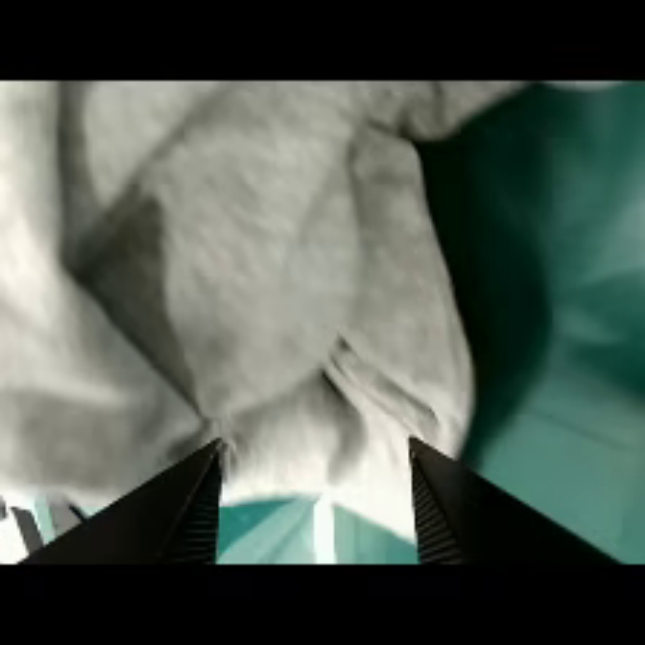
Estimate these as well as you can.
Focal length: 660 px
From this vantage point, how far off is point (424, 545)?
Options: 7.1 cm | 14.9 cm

14.9 cm

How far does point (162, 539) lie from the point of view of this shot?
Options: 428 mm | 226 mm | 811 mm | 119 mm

119 mm

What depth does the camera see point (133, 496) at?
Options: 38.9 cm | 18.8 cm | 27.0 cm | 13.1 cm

13.1 cm

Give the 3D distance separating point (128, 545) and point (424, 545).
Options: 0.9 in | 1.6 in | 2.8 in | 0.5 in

2.8 in

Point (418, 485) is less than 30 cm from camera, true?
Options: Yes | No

Yes

